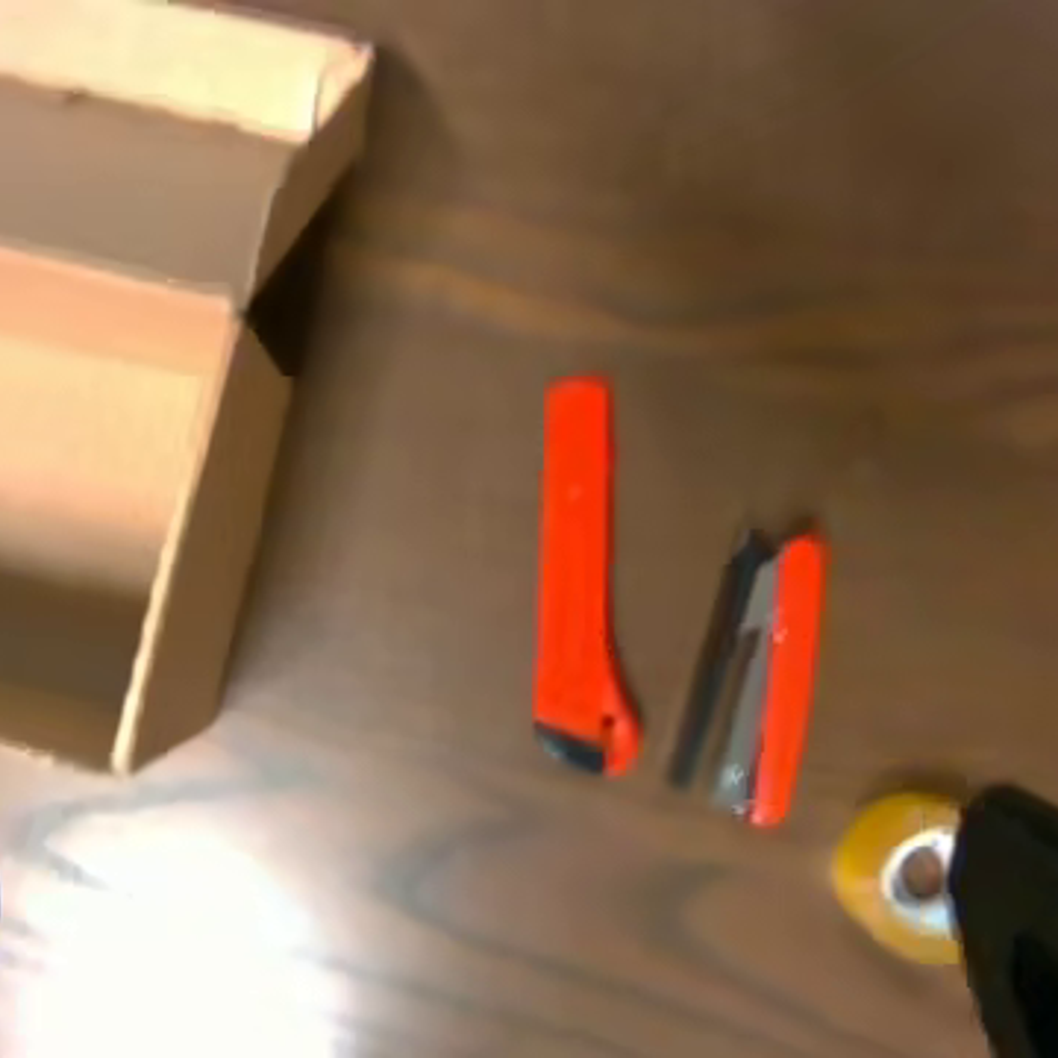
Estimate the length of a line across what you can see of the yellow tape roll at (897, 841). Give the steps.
Real span ≈ 5.4 cm
Opposite edges: (893, 794), (897, 953)
Span in pixels = sqrt((897 - 893)^2 + (953 - 794)^2) = 159 px
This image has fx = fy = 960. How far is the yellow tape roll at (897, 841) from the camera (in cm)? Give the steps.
Depth = focal length * real span / span in pixels = 960 * 5.4 / 159 = 32.6 cm
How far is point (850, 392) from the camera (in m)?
0.37
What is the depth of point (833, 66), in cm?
37.7
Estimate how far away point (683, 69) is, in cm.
37.7
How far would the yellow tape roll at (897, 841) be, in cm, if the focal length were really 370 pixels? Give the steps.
Depth = focal length * real span / span in pixels = 370 * 5.4 / 159 = 12.6 cm
